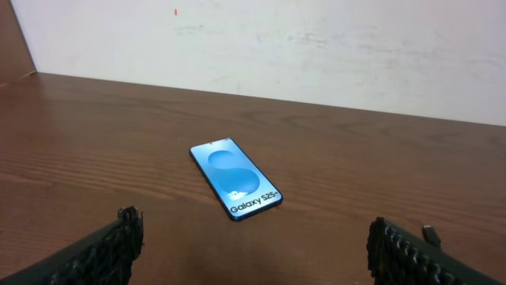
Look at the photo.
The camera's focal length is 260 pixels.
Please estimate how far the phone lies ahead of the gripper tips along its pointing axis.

19.8 centimetres

